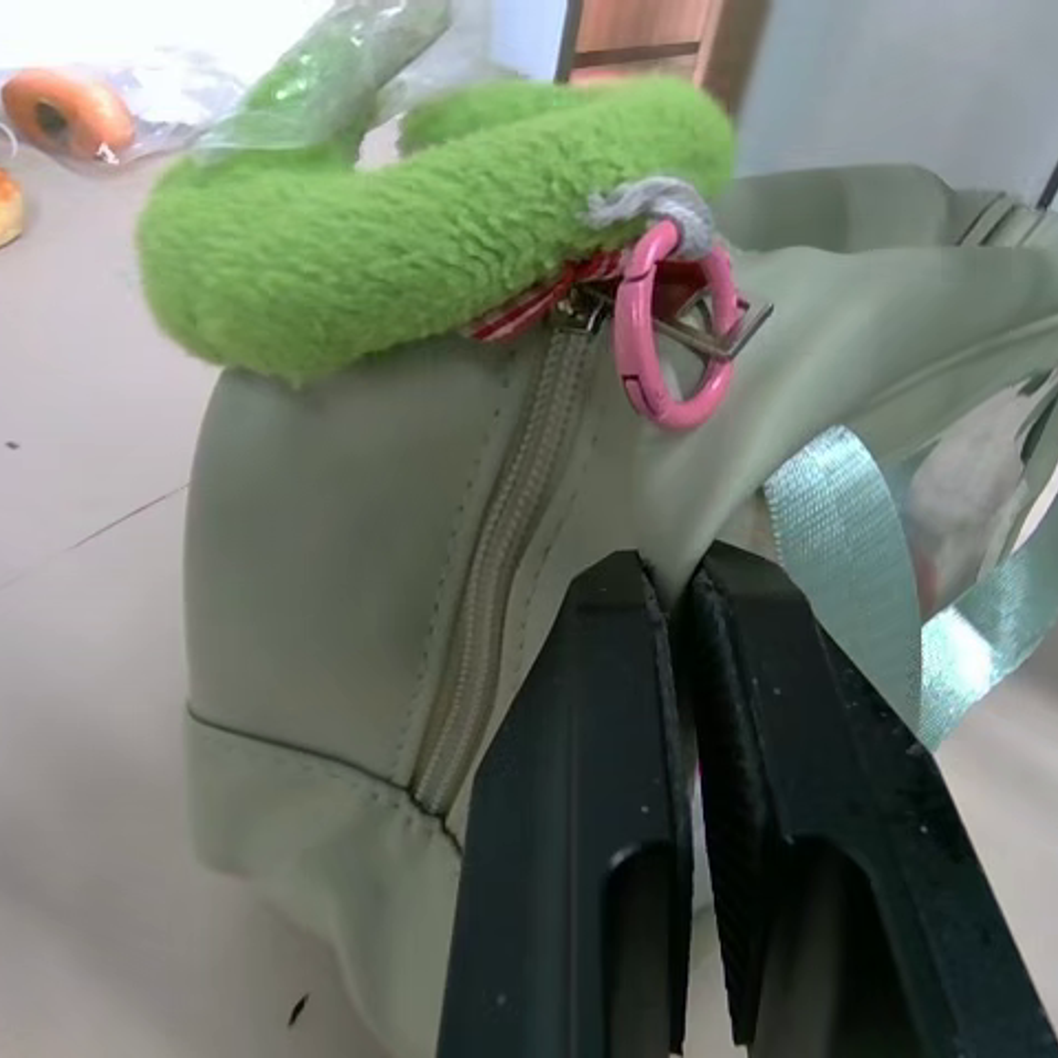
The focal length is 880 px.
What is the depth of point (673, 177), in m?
0.10
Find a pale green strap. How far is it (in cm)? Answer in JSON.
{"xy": [845, 556], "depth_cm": 11.7}
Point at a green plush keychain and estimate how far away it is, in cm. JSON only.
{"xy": [292, 263], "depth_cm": 10.0}
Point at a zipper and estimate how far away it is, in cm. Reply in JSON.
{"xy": [463, 704], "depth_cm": 12.3}
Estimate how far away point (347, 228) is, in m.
0.10
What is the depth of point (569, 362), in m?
0.11
